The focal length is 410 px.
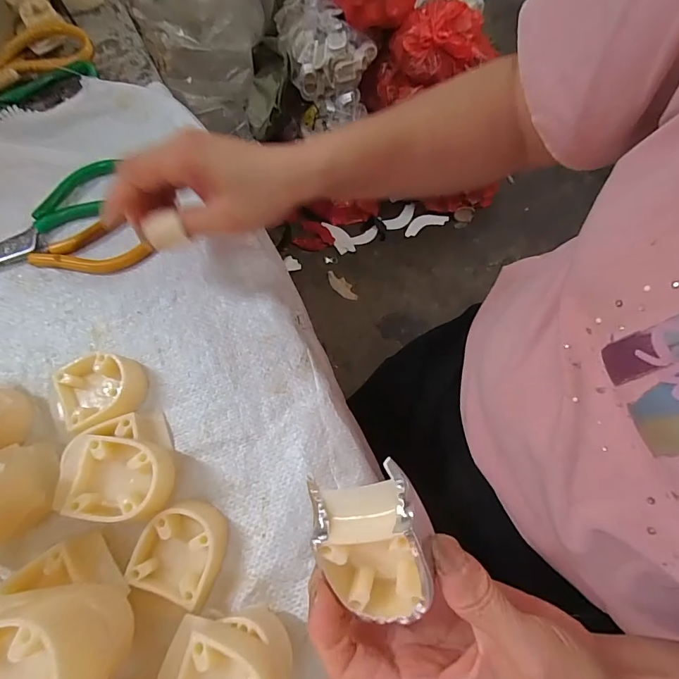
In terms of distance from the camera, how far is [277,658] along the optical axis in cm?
20.2

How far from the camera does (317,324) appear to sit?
1.071 m

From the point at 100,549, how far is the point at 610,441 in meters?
0.297

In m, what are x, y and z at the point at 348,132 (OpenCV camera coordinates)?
(0.006, -0.139, 0.277)

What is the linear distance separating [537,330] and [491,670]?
0.600 feet

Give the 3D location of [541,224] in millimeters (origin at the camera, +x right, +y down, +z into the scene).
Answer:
(567, -324, 1162)

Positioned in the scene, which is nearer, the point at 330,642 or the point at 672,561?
the point at 330,642

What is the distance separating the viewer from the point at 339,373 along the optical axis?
1.028 meters

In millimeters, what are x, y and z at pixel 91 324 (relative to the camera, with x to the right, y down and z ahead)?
(-187, -11, 311)

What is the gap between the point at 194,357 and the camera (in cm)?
29.9

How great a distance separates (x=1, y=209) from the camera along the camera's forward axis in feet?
1.155

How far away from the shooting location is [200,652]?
0.193 meters

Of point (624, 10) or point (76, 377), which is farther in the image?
point (76, 377)

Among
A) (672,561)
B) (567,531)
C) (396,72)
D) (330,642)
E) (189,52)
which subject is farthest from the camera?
(396,72)

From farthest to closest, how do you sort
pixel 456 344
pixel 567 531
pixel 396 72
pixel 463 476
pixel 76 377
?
pixel 396 72 > pixel 456 344 > pixel 463 476 > pixel 76 377 > pixel 567 531

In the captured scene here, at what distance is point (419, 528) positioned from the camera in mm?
182

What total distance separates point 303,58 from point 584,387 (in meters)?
0.992

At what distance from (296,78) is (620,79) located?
0.934 m

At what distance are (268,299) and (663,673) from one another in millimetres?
298

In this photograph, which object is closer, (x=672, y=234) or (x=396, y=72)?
(x=672, y=234)

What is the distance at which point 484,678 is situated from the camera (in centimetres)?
16.1

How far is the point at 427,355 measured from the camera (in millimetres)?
449

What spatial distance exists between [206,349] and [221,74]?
2.581ft
